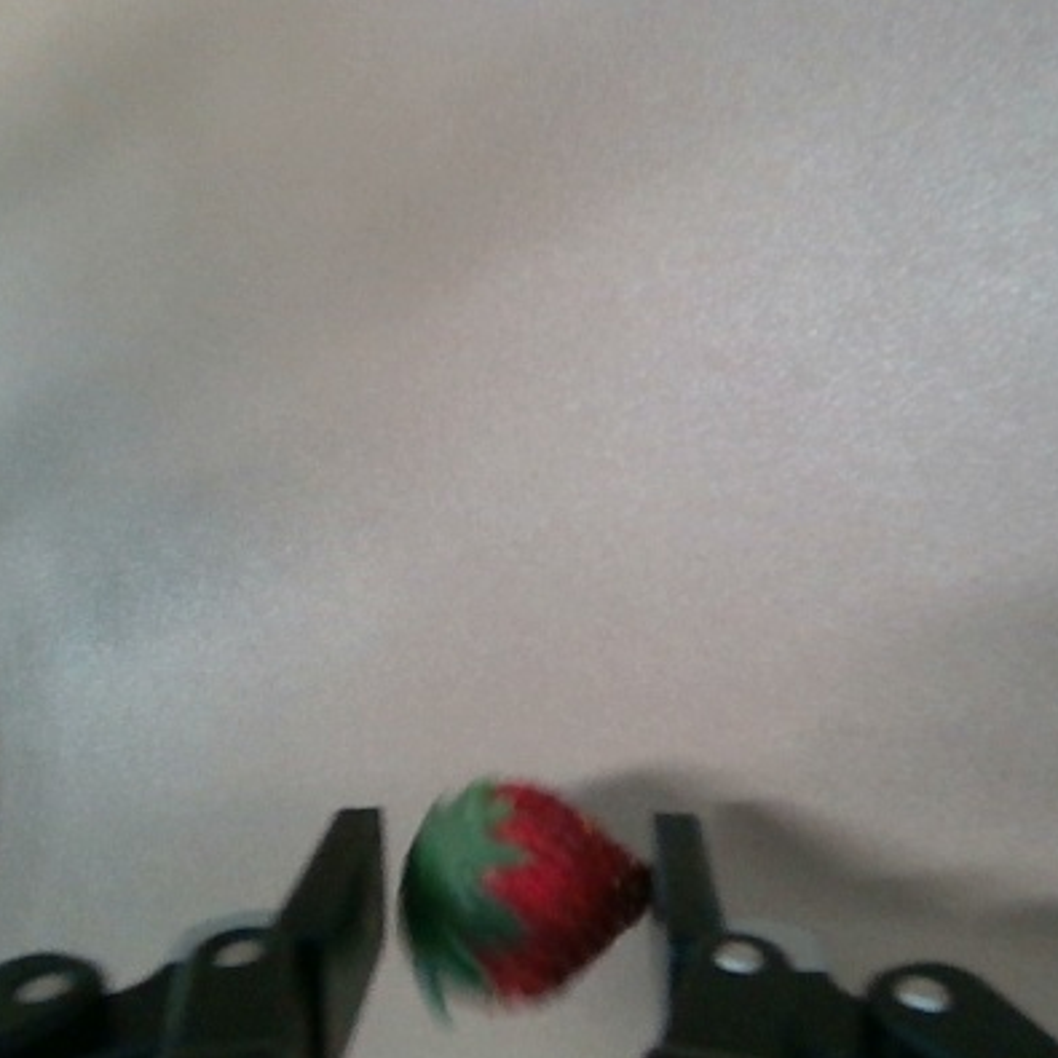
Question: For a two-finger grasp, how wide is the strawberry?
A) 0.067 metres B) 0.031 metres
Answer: B

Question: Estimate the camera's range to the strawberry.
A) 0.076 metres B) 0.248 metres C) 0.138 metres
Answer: C

